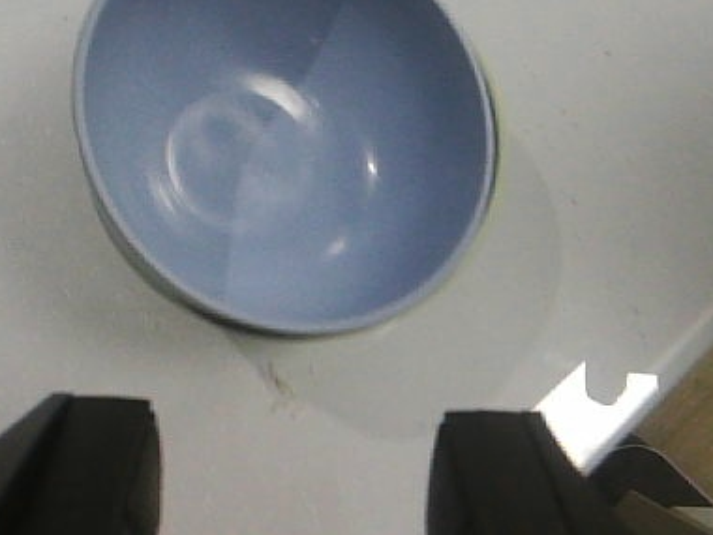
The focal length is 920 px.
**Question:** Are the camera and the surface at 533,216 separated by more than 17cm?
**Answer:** yes

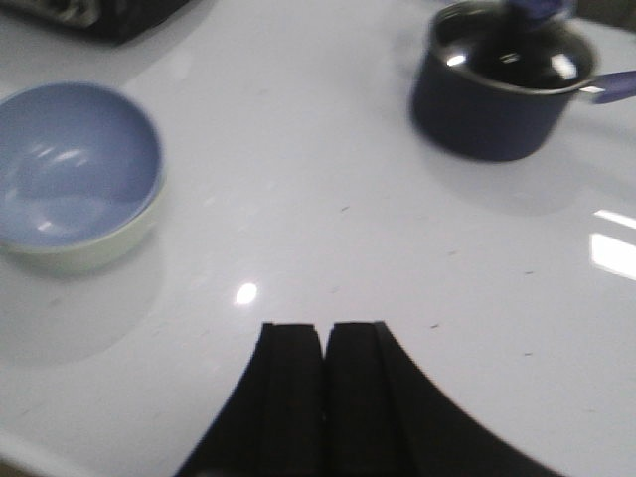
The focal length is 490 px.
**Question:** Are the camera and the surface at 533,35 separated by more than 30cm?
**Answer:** yes

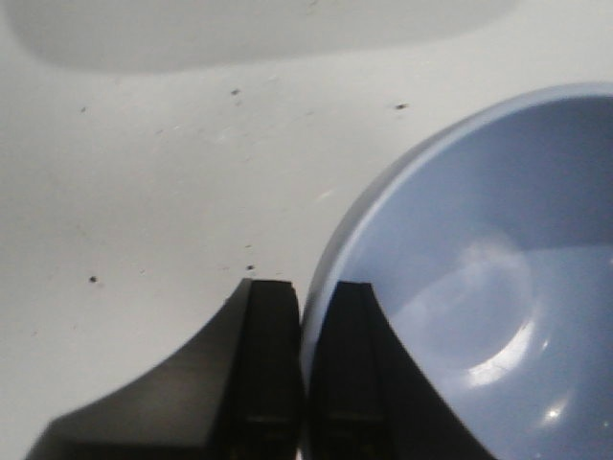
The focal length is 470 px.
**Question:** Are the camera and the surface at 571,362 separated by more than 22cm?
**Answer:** no

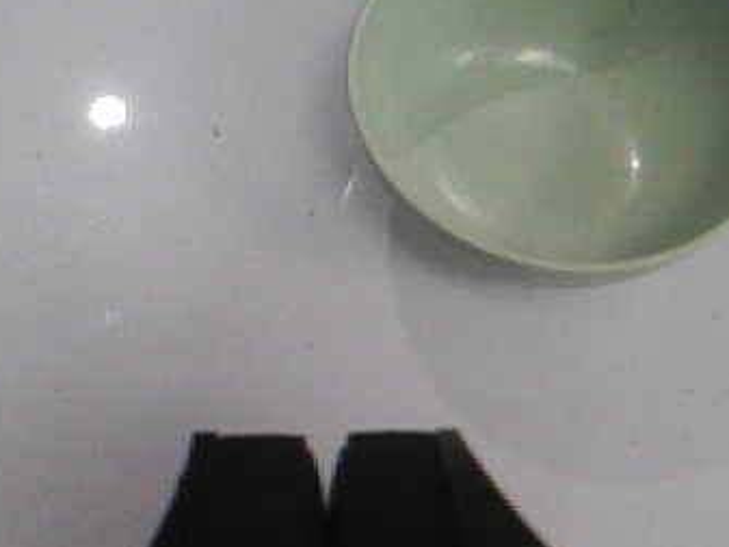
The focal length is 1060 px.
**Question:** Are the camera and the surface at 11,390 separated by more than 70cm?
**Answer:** no

